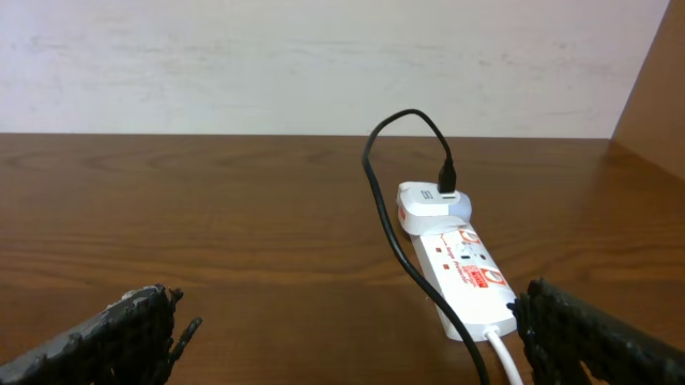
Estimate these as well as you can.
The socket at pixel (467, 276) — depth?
About 29.5 cm.
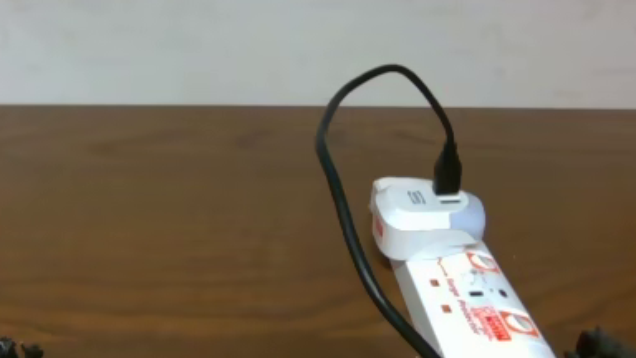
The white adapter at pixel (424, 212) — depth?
About 35.6 cm.
